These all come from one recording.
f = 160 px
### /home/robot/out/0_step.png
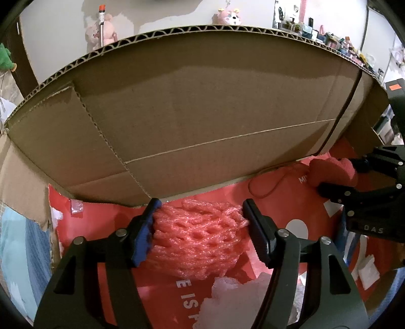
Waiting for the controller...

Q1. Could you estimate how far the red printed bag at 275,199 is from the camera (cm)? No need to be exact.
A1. 14

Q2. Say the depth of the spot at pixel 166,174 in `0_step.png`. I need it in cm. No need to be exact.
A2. 11

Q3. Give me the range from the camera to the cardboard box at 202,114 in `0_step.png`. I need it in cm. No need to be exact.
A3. 8

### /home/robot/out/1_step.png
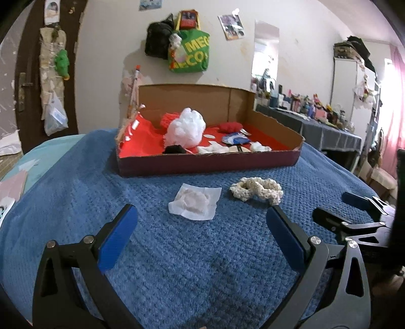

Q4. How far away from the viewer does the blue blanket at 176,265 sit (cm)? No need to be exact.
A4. 11

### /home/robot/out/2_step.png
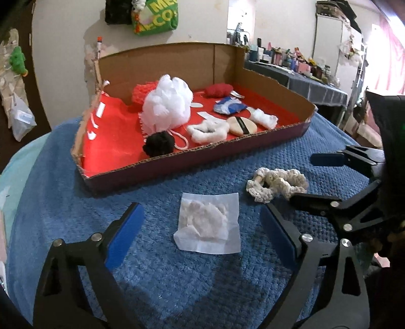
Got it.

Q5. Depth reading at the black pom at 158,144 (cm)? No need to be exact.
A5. 17

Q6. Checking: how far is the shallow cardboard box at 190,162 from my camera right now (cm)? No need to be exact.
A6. 17

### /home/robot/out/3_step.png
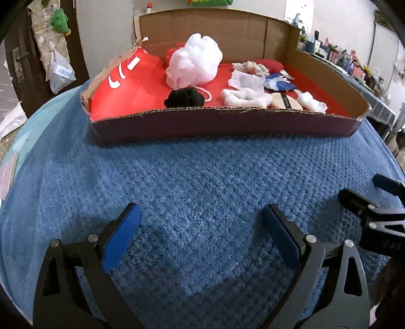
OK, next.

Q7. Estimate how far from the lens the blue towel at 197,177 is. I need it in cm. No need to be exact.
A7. 12

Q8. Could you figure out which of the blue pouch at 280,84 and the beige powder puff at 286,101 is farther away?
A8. blue pouch

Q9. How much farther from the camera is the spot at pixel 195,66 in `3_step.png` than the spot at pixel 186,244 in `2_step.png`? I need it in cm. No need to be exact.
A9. 7

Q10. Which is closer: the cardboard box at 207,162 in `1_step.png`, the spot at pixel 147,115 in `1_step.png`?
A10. cardboard box at 207,162 in `1_step.png`

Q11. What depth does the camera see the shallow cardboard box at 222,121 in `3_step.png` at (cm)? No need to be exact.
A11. 13

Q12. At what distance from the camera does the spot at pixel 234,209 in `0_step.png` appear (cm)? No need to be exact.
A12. 9

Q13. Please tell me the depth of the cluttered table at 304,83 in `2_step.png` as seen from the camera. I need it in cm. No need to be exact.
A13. 77

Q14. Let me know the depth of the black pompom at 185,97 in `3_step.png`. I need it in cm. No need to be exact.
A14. 14

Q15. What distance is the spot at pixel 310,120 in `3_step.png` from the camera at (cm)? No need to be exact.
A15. 13

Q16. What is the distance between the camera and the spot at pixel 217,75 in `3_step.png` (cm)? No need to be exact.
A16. 25

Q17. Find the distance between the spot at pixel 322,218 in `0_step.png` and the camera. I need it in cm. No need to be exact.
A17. 13

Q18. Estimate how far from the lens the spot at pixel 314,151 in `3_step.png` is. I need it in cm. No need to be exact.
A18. 14

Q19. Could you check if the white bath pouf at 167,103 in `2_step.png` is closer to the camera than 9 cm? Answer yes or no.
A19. No

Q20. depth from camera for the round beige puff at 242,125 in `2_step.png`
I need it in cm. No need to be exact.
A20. 24

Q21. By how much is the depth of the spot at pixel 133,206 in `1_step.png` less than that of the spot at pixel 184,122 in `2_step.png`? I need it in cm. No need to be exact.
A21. 12

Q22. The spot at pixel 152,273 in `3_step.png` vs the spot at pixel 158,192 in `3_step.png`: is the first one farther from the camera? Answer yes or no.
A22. No

